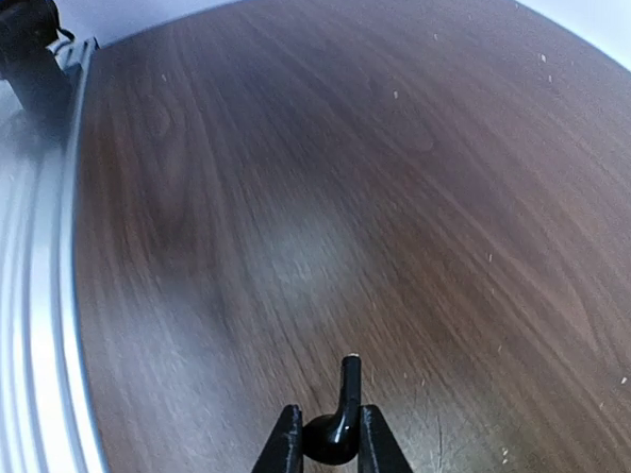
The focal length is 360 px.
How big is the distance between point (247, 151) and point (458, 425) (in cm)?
22.6

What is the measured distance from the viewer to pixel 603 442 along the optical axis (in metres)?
0.128

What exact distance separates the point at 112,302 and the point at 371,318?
0.507 ft

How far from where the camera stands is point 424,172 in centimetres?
24.1

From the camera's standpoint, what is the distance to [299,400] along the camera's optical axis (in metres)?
0.162

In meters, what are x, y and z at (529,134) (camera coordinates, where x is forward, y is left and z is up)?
(0.262, -0.182, 0.087)

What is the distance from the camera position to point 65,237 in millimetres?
226

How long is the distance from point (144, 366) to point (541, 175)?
0.970 ft

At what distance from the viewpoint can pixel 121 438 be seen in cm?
15.0

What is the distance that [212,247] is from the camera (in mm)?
215

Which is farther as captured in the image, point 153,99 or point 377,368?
point 153,99

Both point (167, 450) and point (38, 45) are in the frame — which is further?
point (38, 45)

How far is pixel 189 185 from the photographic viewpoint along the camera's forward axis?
24.6 centimetres

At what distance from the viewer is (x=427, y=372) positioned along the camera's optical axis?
16.5 cm

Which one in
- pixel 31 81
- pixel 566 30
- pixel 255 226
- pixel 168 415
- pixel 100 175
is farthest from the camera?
pixel 566 30

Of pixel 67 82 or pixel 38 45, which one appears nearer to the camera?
pixel 38 45

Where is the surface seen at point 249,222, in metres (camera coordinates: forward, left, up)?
(0.224, 0.041, 0.009)

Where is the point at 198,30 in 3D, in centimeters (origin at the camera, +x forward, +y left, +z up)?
(41.6, 16.0, 27.7)

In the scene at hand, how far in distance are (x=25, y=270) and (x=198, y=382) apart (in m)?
0.172

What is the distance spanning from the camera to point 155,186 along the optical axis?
9.77 inches

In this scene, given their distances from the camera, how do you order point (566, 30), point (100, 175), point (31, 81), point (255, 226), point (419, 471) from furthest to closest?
point (566, 30) → point (31, 81) → point (100, 175) → point (255, 226) → point (419, 471)

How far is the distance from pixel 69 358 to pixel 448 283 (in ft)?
0.749

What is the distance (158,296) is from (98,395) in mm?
70
